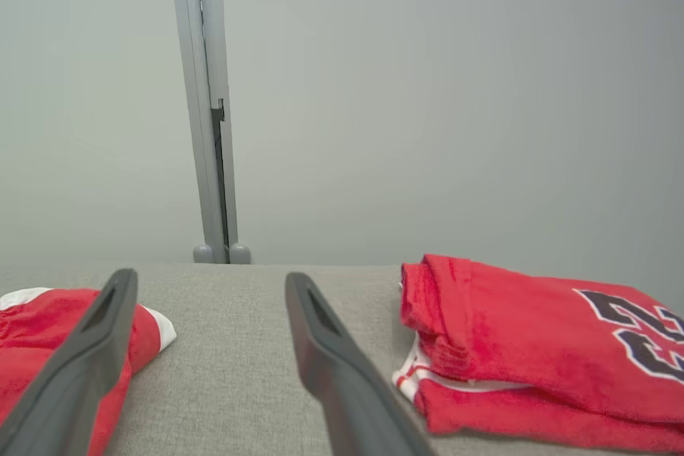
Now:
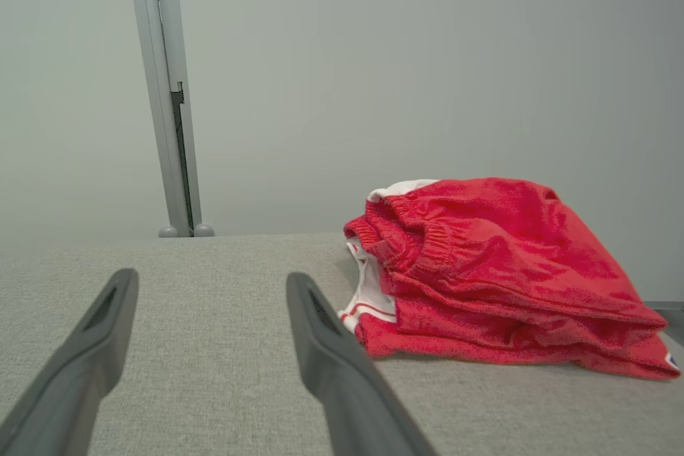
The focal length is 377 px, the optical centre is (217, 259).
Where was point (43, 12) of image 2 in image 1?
[86, 28]
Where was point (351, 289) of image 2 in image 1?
[406, 345]
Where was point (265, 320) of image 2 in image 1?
hidden
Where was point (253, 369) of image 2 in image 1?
[293, 437]
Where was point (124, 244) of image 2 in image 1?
[157, 270]
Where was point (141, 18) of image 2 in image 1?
[183, 33]
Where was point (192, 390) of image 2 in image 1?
out of view
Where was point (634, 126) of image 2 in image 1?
out of view
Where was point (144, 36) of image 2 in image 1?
[185, 51]
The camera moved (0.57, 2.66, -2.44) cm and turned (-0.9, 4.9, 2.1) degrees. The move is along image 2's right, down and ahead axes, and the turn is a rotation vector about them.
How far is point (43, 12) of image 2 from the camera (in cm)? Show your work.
In image 1: (86, 28)
Lens distortion: small
Without the rotation = (86, 28) rotated by (0.9, -4.9, -2.1) degrees = (38, 17)
Shift in x = 38 - 43 = -5 px, too small to triangulate
Depth ≈ 57.3 cm
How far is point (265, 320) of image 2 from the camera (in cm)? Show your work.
In image 1: hidden, so can't triangulate
Depth ≈ 28.8 cm
